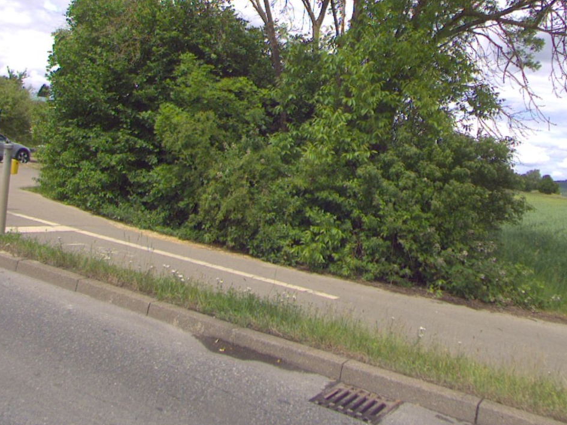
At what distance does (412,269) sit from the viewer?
1130 cm

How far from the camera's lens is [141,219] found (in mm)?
13048

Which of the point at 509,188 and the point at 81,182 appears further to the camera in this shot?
the point at 81,182

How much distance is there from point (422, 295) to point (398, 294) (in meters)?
0.55

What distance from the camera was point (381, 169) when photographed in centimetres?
1074

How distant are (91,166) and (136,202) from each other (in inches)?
68.1

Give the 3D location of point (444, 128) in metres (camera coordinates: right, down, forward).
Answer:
(2.93, -1.48, 10.69)

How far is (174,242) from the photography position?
11.6 metres

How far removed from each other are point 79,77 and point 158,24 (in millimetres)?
3233

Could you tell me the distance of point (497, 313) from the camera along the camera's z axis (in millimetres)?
9578

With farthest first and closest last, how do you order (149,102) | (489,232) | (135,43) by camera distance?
(135,43) → (149,102) → (489,232)

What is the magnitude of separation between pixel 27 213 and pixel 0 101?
3827 cm

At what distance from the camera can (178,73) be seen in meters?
13.2

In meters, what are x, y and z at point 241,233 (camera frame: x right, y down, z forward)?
(-0.81, 0.38, 11.32)

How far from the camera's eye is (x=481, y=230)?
1074cm

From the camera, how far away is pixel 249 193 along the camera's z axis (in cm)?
1147

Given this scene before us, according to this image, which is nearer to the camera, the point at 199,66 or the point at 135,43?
the point at 199,66

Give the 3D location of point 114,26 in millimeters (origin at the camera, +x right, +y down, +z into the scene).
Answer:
(-4590, -4867, 15697)

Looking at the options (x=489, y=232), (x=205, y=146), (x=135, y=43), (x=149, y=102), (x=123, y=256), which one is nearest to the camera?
(x=123, y=256)

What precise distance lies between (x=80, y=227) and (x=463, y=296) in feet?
23.7

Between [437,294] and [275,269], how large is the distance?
2.74 meters

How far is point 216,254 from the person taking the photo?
36.0 ft

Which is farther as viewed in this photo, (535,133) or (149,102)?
(535,133)
